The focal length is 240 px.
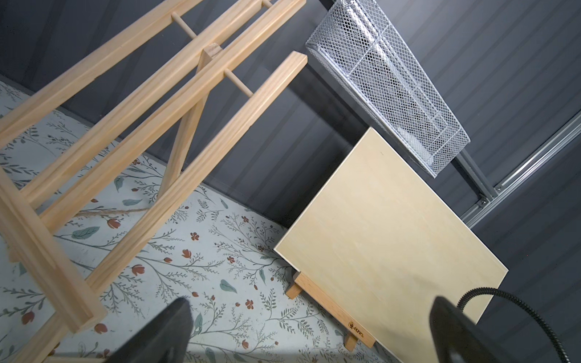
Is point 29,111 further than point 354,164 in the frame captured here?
No

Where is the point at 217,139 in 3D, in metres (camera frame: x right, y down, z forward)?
(-0.065, -0.036, 0.226)

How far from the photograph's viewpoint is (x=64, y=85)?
9.72 inches

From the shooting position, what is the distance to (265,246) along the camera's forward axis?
54.8 centimetres

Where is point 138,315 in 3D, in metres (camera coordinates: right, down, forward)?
(-0.174, 0.145, 0.304)

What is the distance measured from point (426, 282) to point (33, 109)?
0.639 meters

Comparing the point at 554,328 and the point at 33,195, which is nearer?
the point at 33,195

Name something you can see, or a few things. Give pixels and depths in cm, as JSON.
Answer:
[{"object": "bare wooden A-frame easel", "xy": [119, 111], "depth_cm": 23.8}]

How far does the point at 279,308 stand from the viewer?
449 millimetres

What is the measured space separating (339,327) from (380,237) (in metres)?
0.201

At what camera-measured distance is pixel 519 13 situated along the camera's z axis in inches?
19.41

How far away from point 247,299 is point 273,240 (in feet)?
0.577

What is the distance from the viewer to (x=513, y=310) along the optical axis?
2.045ft

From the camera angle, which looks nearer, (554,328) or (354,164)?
(354,164)

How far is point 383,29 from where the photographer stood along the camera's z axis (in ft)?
1.204

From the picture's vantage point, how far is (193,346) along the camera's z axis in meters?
0.317

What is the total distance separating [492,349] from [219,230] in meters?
0.469

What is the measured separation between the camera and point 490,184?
722mm
